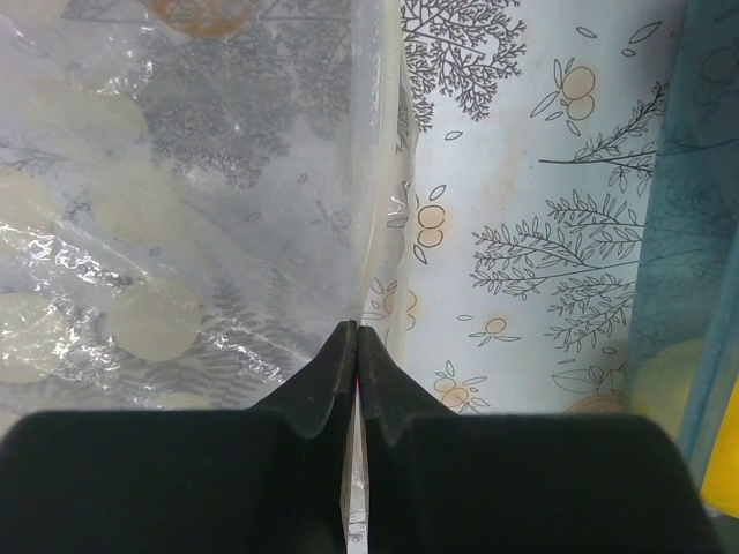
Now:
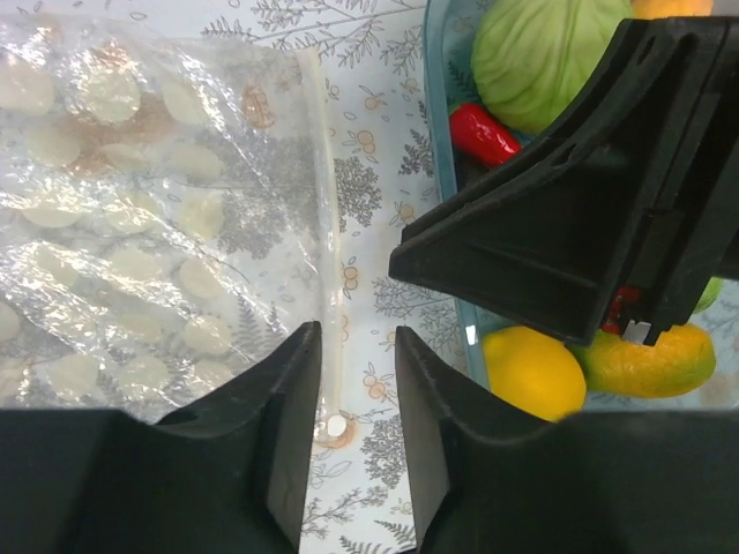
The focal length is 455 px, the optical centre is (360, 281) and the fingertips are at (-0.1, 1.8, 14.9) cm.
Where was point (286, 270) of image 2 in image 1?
[300, 209]
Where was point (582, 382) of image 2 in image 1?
out of view
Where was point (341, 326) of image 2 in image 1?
[404, 305]
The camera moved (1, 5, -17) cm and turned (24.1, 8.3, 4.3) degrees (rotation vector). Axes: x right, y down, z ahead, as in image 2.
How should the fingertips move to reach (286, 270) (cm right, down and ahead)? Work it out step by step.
In image 1: (300, 209)
Lens distortion: small
Without the rotation = (300, 209) rotated by (-24.1, -8.3, -4.3) degrees = (230, 413)
Disparity in y = 413 − 270 = 143 px
Pixels from centre = 413 − 281 = 132 px
Depth = (focal length × move down − pixels from centre × move ahead) ÷ disparity = (455 × 5 − 132 × (-17)) ÷ 143 = (2275 − (-2244)) ÷ 143 = 4519 ÷ 143 = 31.6 cm
Right of the camera = (x − centre x) × depth ÷ focal length = (286 − 360) × 31.6 ÷ 455 = -5.1 cm
Down from the camera = (y − centre y) × depth ÷ focal length = (270 − 281) × 31.6 ÷ 455 = -0.8 cm
Offset = (right, down, depth) − fingertips = (-5.1, -0.8, 31.6) − (-0.1, 1.8, 14.9) = (-5.0, -2.6, 16.7) cm
Between the fingers? no
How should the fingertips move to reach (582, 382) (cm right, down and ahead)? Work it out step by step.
In image 1: out of view, so can't triangulate
Estimated depth ≈ 31.2 cm
Right of the camera ≈ 15.4 cm
Down from the camera ≈ 7.0 cm
Offset = (right, down, depth) − fingertips = (15.4, 7.0, 31.2) − (-0.1, 1.8, 14.9) = (15.5, 5.2, 16.3) cm
Between the fingers? no
